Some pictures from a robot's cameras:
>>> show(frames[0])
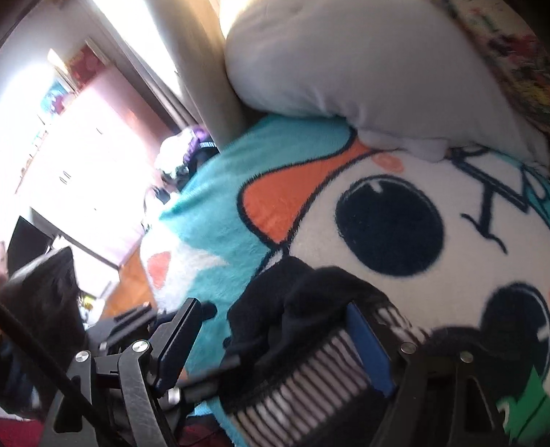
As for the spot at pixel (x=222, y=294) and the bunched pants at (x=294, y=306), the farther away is the spot at pixel (x=222, y=294).
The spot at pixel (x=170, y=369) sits 6.6 cm from the camera.
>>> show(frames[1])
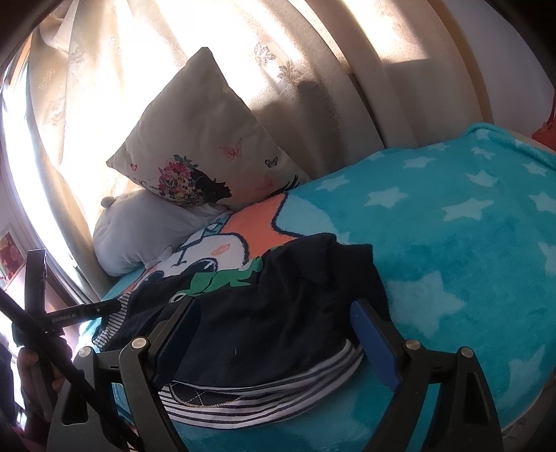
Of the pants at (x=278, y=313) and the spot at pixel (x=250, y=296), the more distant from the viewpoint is the spot at pixel (x=250, y=296).
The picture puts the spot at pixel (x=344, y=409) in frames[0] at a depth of 8.8 cm.
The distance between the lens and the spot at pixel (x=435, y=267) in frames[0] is 13.2 cm.
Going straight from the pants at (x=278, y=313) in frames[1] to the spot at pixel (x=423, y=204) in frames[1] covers 19.7 cm.
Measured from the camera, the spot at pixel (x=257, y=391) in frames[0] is 10.1 cm away.
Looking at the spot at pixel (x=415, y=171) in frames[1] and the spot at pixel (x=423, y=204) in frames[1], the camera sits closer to the spot at pixel (x=423, y=204) in frames[1].
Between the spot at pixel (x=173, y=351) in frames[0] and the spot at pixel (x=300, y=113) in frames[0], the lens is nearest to the spot at pixel (x=173, y=351) in frames[0].
